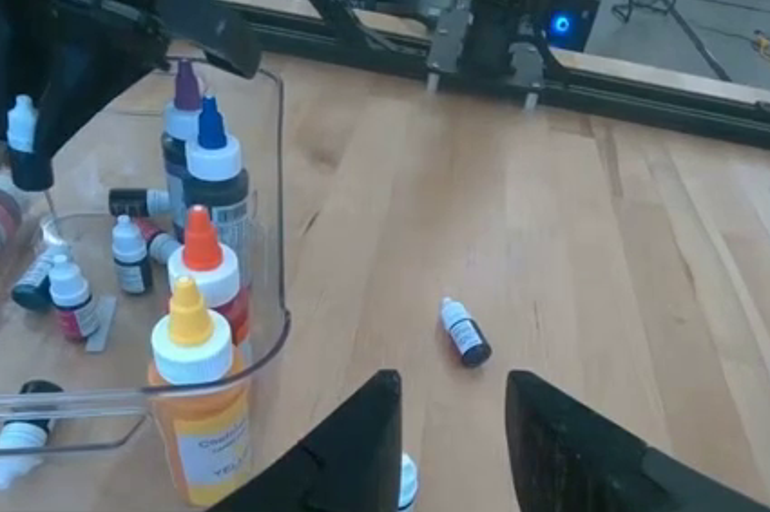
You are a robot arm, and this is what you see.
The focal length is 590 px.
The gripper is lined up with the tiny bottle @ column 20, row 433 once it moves 17.6 centimetres left and 8.4 centimetres down.
